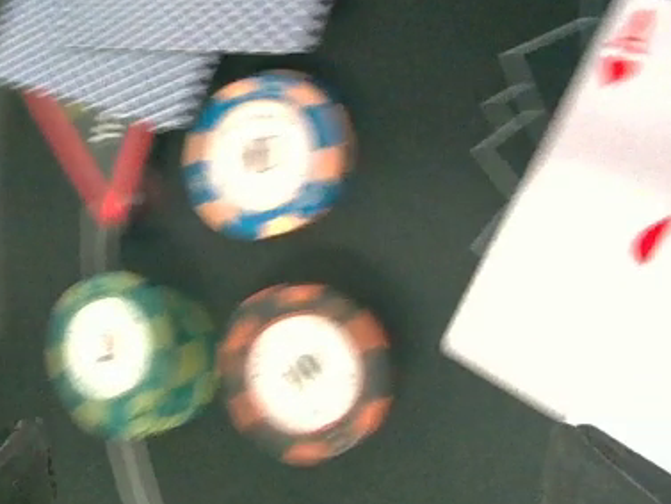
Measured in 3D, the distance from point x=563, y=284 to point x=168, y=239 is 10.5 cm.
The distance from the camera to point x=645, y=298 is 14.3 cm.
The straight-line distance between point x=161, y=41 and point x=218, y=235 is 5.4 cm.
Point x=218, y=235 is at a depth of 18.7 cm.
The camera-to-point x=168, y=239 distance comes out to 19.4 cm.
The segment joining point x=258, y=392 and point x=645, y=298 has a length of 8.6 cm.
